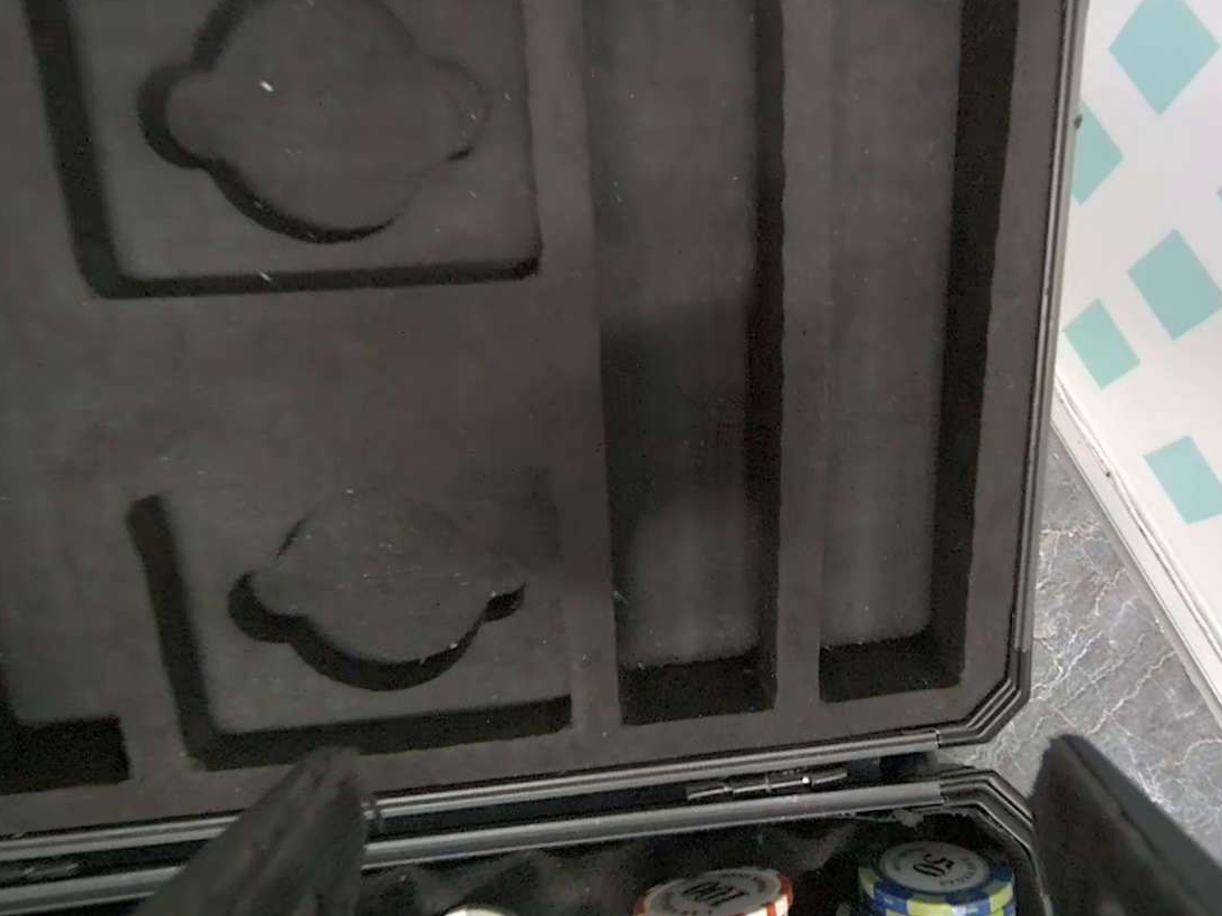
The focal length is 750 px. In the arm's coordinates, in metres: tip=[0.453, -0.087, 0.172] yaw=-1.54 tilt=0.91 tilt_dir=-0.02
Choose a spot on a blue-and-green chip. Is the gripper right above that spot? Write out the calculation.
Blue-and-green chip: pixel (936, 867)
Spot straight below the gripper: (665, 788)
Error right in the image ≈ 0.073 m
Error up in the image ≈ -0.018 m
Image right, in the arm's axes = (cos(yaw), sin(yaw)) = (cos(-1.54), sin(-1.54)) = (0.031, -1.000)
Image up, in the arm's axes = (-sin(yaw), cos(yaw)) = (1.000, 0.031)
Move = error right · image right + error up · image up = 0.073 · (0.031, -1.000) + (-0.018) · (1.000, 0.031) = (-0.016, -0.074) m
New position = tip + move = (0.453, -0.087) + (-0.016, -0.074) = (0.437, -0.161) m
Distance to move = √((-0.016)² + (-0.074)²) = 0.076 m
Lined up (within 0.02 m)? 0.076 ≥ 0.02, so no
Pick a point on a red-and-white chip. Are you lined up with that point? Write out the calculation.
Red-and-white chip: pixel (709, 893)
Spot straight below the gripper: (665, 788)
Error right in the image ≈ 0.011 m
Error up in the image ≈ -0.022 m
Image right, in the arm's axes = (cos(yaw), sin(yaw)) = (cos(-1.54), sin(-1.54)) = (0.031, -1.000)
Image up, in the arm's axes = (-sin(yaw), cos(yaw)) = (1.000, 0.031)
Move = error right · image right + error up · image up = 0.011 · (0.031, -1.000) + (-0.022) · (1.000, 0.031) = (-0.022, -0.012) m
New position = tip + move = (0.453, -0.087) + (-0.022, -0.012) = (0.431, -0.099) m
Distance to move = √((-0.022)² + (-0.012)²) = 0.025 m
Lined up (within 0.02 m)? 0.025 ≥ 0.02, so no
